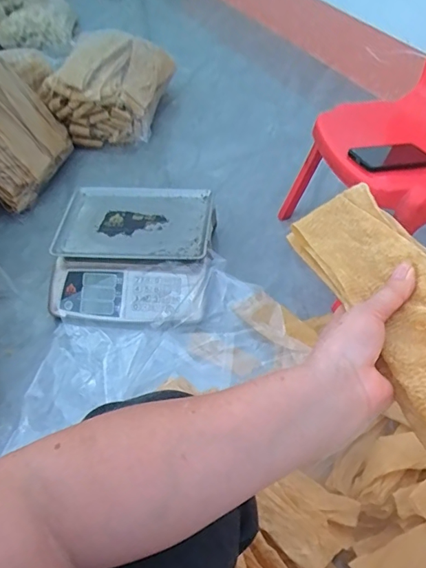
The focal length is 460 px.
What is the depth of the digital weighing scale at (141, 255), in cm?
104.0
